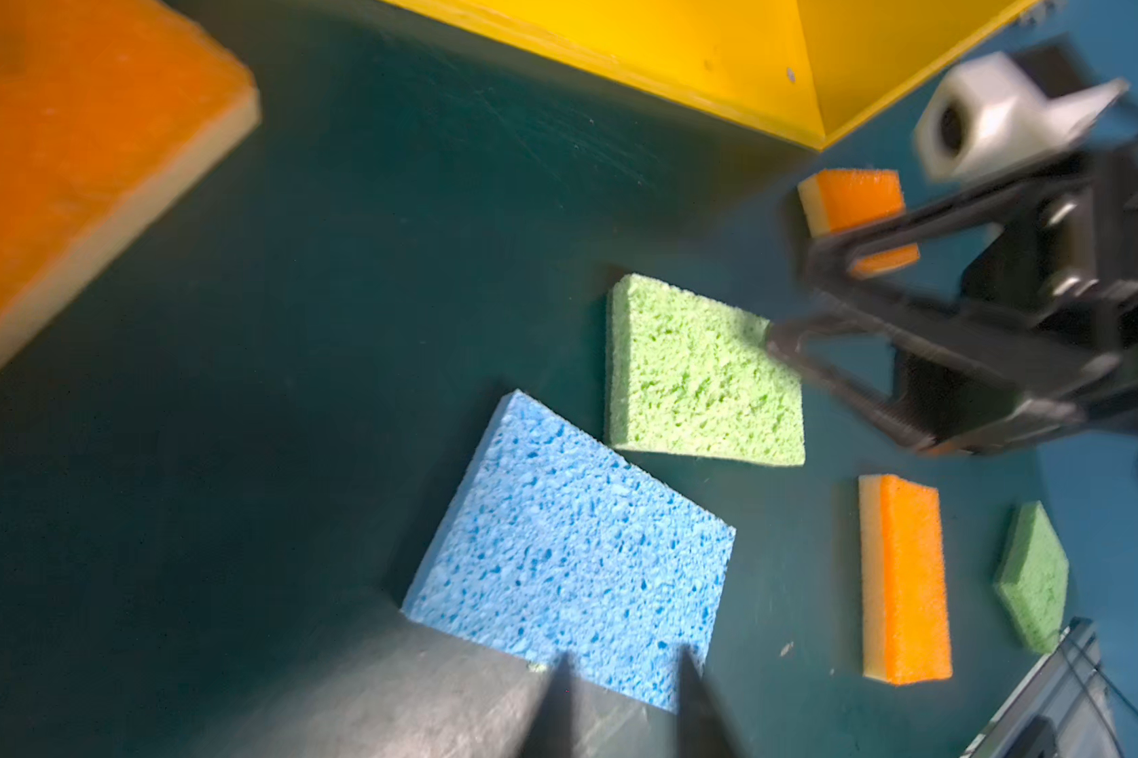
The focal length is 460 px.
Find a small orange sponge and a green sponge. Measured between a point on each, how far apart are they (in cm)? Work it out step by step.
Small orange sponge: pixel (903, 575), depth ≈ 28.0 cm
Green sponge: pixel (699, 394), depth ≈ 20.6 cm
Gap in the image plane ≈ 17.1 cm
Depth gap = 28.0 − 20.6 = 7.4 cm
Distance = √(gap in the image plane² + depth gap²) = √(17.1² + 7.4²) = 18.6 cm
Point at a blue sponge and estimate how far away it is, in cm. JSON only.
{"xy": [573, 558], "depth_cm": 16.4}
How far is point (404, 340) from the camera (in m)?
0.158
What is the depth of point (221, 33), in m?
0.141
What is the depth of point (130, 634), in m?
0.113
